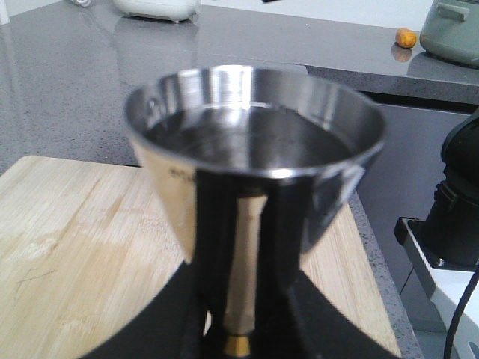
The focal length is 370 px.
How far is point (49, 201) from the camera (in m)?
0.269
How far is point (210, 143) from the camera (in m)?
0.110
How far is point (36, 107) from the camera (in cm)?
43.8
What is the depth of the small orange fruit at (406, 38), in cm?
103.6
